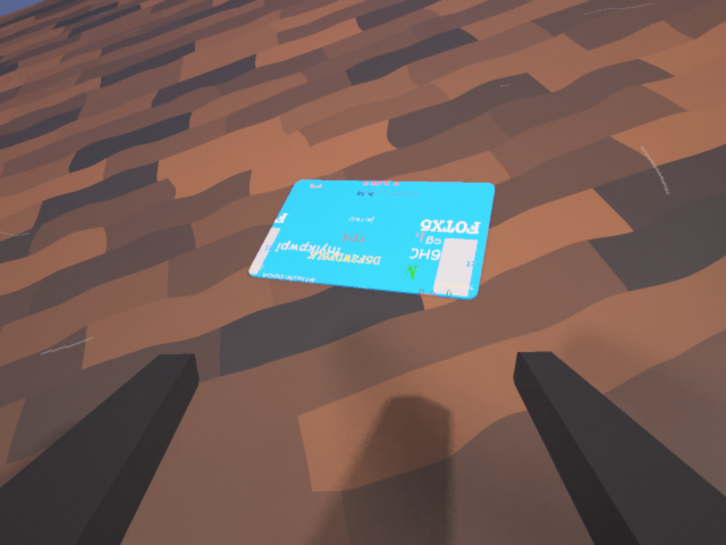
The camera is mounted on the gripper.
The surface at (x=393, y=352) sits 13 cm from the camera.
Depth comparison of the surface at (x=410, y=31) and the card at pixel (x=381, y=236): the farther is the surface at (x=410, y=31).
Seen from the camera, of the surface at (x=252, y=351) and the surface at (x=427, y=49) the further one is the surface at (x=427, y=49).
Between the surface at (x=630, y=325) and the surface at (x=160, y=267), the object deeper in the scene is the surface at (x=160, y=267).
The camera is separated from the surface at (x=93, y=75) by 34 cm.
